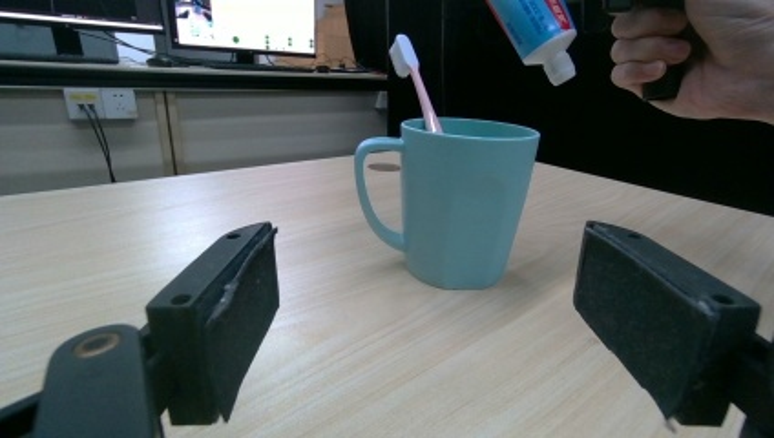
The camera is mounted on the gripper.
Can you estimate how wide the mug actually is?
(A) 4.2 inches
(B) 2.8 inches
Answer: A
